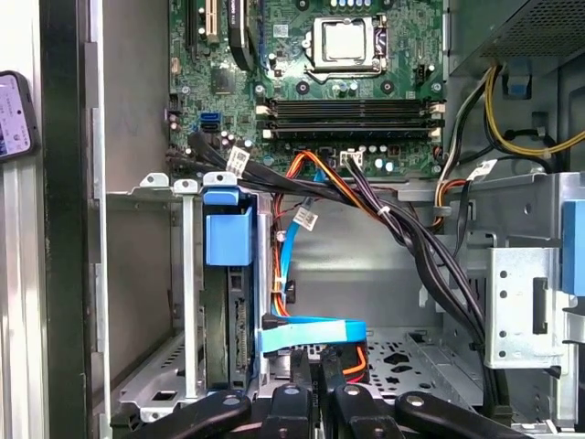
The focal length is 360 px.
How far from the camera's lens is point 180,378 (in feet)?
0.729

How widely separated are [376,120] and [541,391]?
0.228 m

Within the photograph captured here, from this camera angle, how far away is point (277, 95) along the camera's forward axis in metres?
0.322

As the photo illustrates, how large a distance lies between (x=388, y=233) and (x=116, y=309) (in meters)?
0.237

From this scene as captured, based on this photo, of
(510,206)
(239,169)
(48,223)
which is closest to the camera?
(48,223)

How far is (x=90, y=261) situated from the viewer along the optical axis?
0.575 feet

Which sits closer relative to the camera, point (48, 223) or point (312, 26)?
point (48, 223)

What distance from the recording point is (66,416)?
173mm

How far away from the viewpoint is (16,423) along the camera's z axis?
13.89 inches

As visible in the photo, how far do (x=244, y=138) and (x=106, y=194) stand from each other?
0.160 m

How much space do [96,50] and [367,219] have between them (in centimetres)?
25.0

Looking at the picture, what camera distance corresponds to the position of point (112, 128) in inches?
8.83

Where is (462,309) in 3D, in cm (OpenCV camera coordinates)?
(10.2, 5.1, 21.4)

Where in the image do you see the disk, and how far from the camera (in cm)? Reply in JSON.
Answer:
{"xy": [239, 301], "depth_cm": 19.3}

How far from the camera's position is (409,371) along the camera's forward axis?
270 millimetres

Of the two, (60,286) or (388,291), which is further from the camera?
(388,291)

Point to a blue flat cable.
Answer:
(311, 332)

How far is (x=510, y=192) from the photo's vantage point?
217 mm

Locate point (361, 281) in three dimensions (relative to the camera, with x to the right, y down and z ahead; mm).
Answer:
(65, 55, 344)
